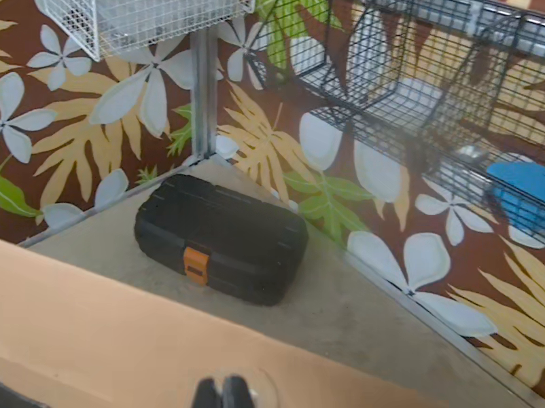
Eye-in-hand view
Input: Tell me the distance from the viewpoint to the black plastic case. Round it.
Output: The depth of the black plastic case is 65 cm.
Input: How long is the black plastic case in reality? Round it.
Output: End to end, the black plastic case spans about 25 cm.
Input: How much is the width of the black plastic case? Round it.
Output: Measured across, the black plastic case comes to 15 cm.
